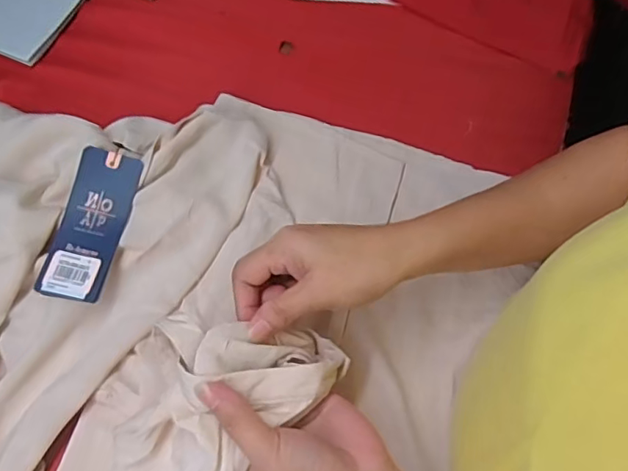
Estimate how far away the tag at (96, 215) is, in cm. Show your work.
Opposite edges: (119, 148), (65, 298)
True size ≈ 12.4 cm
Size in pixels = √((119 - 65)² + (298 - 148)²) = 159 px
Focal length ≈ 540 px
Depth = focal length · true size / size in pixels = 540 · 12.4 / 159 = 42.1 cm
